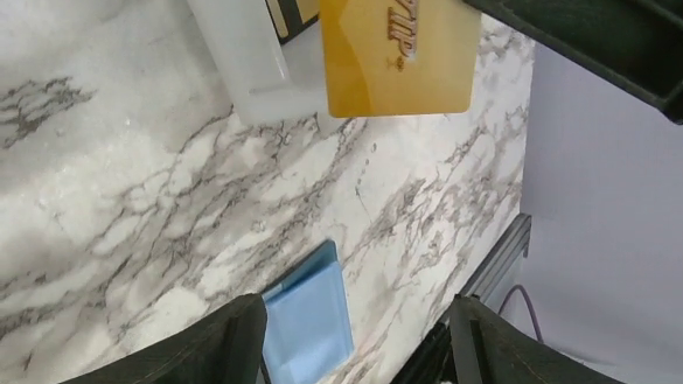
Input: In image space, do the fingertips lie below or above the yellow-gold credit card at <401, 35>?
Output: below
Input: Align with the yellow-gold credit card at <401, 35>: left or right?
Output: right
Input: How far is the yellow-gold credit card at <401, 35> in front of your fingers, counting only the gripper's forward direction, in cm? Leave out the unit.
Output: 7.2
